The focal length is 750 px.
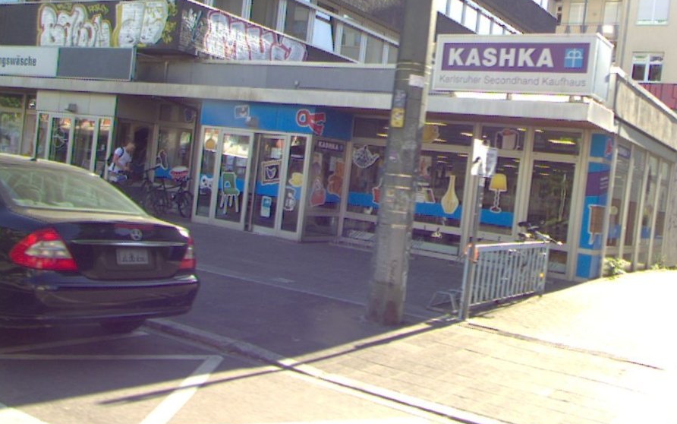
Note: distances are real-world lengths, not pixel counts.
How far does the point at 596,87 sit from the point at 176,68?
37.6 ft

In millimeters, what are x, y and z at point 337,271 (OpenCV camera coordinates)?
(-8, 1002, 13121)

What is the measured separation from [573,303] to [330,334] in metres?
5.12

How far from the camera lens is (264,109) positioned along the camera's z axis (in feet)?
53.4

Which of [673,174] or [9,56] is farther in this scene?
[9,56]

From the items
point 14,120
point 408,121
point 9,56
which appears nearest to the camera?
point 408,121

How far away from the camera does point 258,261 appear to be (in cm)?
1327

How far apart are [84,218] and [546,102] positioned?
878 cm

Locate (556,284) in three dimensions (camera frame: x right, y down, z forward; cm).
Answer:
(412, 132, 1384)

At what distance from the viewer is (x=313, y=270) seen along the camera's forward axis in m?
13.0

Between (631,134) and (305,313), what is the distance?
8720 mm

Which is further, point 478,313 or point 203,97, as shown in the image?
point 203,97

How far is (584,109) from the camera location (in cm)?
1251

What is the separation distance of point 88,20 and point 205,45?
12.2 ft

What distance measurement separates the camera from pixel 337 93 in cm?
1682

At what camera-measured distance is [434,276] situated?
13.6 m

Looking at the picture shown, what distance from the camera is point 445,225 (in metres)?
17.2

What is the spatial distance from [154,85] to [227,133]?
447 centimetres

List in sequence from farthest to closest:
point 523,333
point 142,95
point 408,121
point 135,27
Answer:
point 135,27 > point 142,95 > point 523,333 > point 408,121

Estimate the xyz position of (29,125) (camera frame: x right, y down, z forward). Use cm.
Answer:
(-933, -253, 2350)

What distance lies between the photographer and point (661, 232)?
18.6 m

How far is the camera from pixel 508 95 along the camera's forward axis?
42.6 ft
